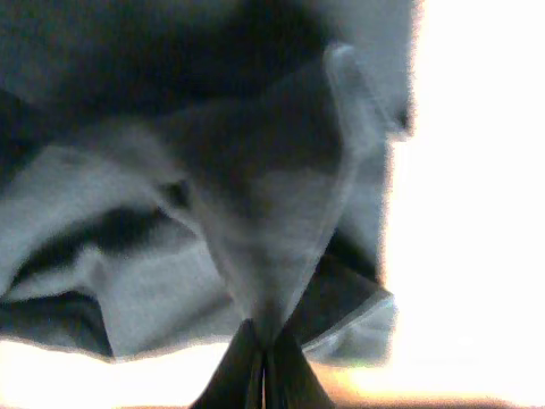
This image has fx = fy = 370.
Relative to the camera, the spot at pixel x=426, y=315 sits at a depth of 183 mm.
Relative to the camera, the spot at pixel x=512, y=213 sits at a depth of 139 mm.
Relative to the camera, the spot at pixel x=397, y=156 sits at a depth of 129 mm.
Relative to the camera, the spot at pixel x=184, y=391 sits at a depth of 272 mm.
Relative to the camera, the spot at pixel x=327, y=136 sits at a depth of 122 mm.
Relative to the camera, the spot at pixel x=349, y=32 sits at a depth of 105 mm.
